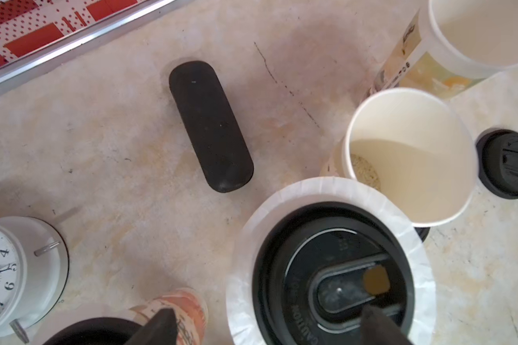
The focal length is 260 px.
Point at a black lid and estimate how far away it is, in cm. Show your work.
Position in the image: (511, 159)
Endpoints: (509, 130), (514, 198)
Size in pixels = √((514 − 509)² + (198 − 130)²) = 68 px
Real size ≈ 8.4 cm
Depth = focal length × real size ÷ size in pixels = 260 × 8.4 ÷ 68 = 32.1 cm
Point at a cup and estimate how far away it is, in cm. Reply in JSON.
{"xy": [486, 21], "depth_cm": 22.4}
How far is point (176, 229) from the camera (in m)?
0.317
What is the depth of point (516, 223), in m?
0.346
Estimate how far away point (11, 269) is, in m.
0.259
